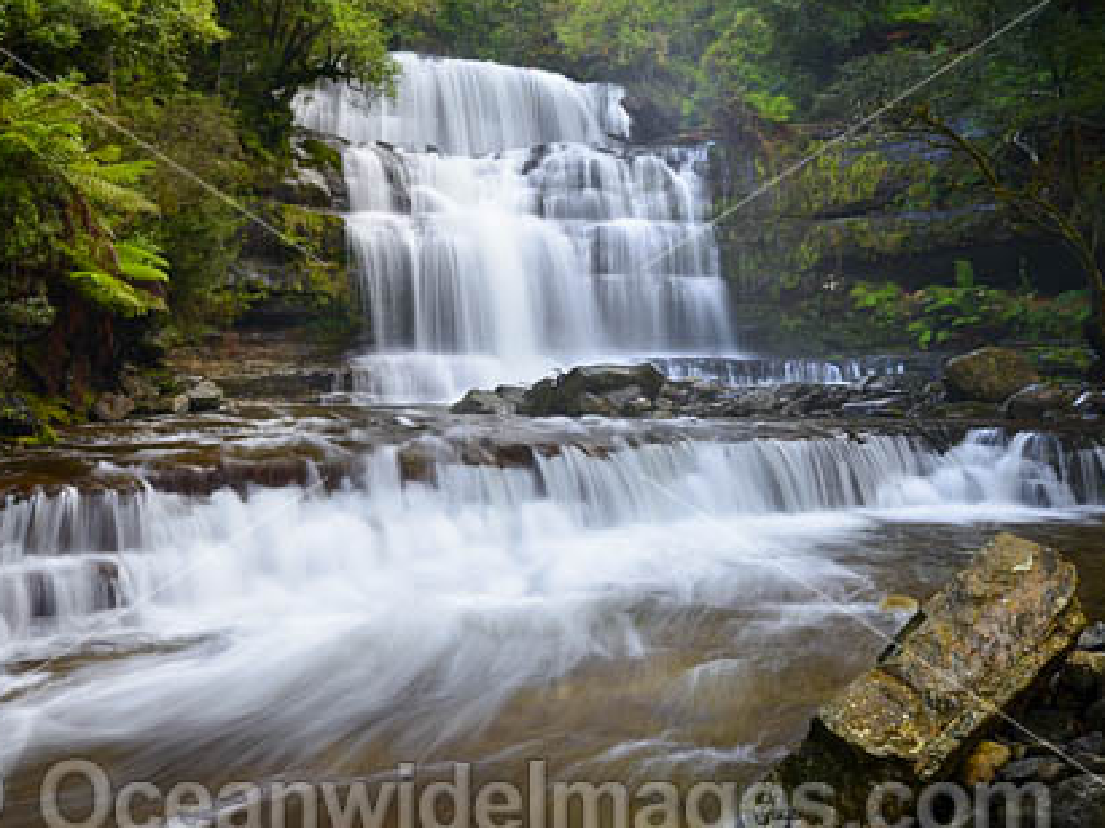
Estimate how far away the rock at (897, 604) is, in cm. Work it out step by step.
Opposite edges: (879, 602), (920, 605)
Actual size: about 23.9 cm
Size in pixels = sqrt((920 - 879)^2 + (605 - 602)^2) = 41 px
Focal length: about 770 px
Depth = focal length * actual size / size in pixels = 770 * 23.9 / 41 = 448.9 cm
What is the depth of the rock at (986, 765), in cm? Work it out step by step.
Opposite edges: (1004, 743), (966, 783)
Actual size: about 16.8 cm
Size in pixels = sqrt((1004 - 966)^2 + (783 - 743)^2) = 55 px
Depth = focal length * actual size / size in pixels = 770 * 16.8 / 55 = 235.2 cm
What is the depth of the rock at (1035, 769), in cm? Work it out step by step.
Opposite edges: (1000, 770), (1070, 772)
Actual size: about 20.3 cm
Size in pixels = sqrt((1070 - 1000)^2 + (772 - 770)^2) = 70 px
Depth = focal length * actual size / size in pixels = 770 * 20.3 / 70 = 223.3 cm
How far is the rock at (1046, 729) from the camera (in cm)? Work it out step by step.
Opposite edges: (1019, 715), (1078, 735)
Actual size: about 20.6 cm
Size in pixels = sqrt((1078 - 1019)^2 + (735 - 715)^2) = 62 px
Depth = focal length * actual size / size in pixels = 770 * 20.6 / 62 = 255.8 cm
